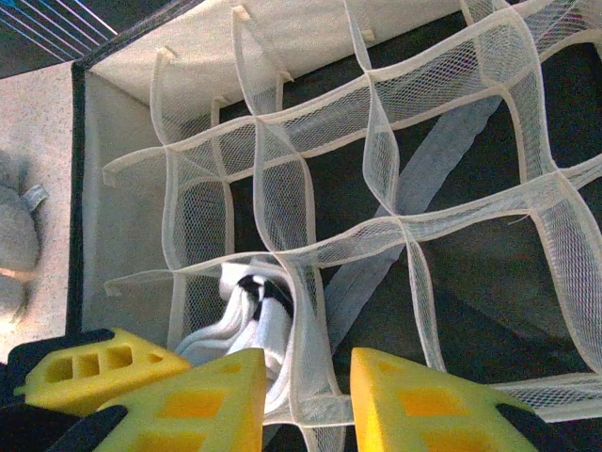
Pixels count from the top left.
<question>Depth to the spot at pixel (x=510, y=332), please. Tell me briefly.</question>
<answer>About 20.1 cm.</answer>
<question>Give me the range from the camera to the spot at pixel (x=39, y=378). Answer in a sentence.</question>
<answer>The depth is 14.8 cm.</answer>
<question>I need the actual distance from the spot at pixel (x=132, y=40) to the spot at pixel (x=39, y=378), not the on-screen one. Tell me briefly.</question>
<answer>21.2 cm</answer>
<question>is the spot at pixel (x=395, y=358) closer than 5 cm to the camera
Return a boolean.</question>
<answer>False</answer>
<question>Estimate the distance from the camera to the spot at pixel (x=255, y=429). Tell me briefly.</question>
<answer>Estimated at 7.8 cm.</answer>
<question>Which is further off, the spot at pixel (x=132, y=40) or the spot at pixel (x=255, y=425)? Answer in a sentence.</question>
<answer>I think the spot at pixel (x=132, y=40).</answer>
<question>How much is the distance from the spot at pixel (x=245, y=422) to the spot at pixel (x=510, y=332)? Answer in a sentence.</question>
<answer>It comes to 18.4 cm.</answer>
